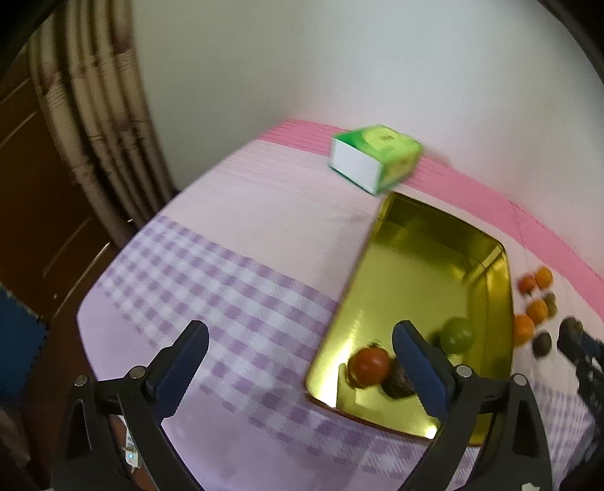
**Question:** The spot at (174, 379) — depth?
**Answer:** About 7 cm.

**Question:** I'd like to know the distance between the spot at (211, 72) and the spot at (184, 264).
**Answer:** The distance is about 59 cm.

**Question:** What's the camera's distance to the spot at (211, 72)?
**Answer:** About 47 cm.

**Question:** What distance separates the spot at (112, 296) from the camera?
**Answer:** It's roughly 21 cm from the lens.

**Question:** how much deeper in the frame is the spot at (255, 82) than the spot at (465, 102)
**Answer:** The spot at (255, 82) is 17 cm farther back.

**Question:** Quick sanity check: the spot at (184, 264) more than 20 cm out from the camera?
**Answer:** Yes.

**Question:** Say how far the spot at (426, 230) is from the spot at (174, 379).
**Answer:** The distance is about 30 cm.

**Question:** Estimate the camera's range to the spot at (426, 230).
**Answer:** I'd estimate 26 cm.

